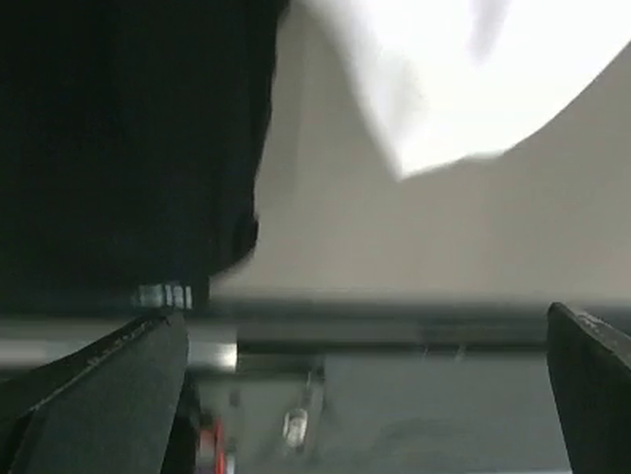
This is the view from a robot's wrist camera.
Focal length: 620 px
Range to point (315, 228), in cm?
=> 30.4 cm
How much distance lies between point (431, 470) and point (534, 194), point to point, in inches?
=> 7.9 in
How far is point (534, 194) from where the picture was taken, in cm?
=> 30.6 cm
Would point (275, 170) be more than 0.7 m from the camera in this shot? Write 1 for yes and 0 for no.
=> 0
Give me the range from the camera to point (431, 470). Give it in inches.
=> 15.8 in
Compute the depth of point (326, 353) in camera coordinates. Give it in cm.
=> 34.8 cm
